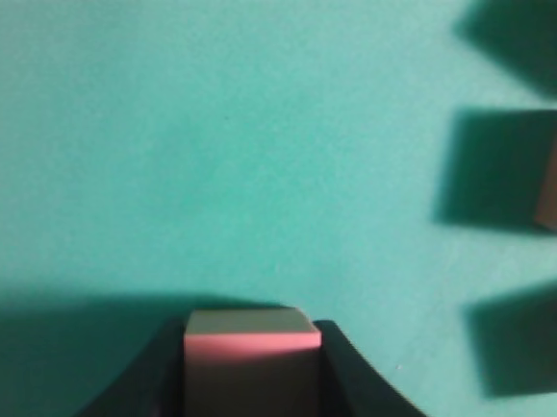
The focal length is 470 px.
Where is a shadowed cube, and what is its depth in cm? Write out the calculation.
Pixel: (252, 367)
Edge pixels: (186, 384), (317, 384)
Size in the image = 317 - 186 = 131 px
Real size: about 2.8 cm
Distance = focal length * real size / size in the image = 470 * 2.8 / 131 = 10.0 cm
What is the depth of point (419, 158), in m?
0.12
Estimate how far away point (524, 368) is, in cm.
13.5
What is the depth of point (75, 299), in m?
0.13
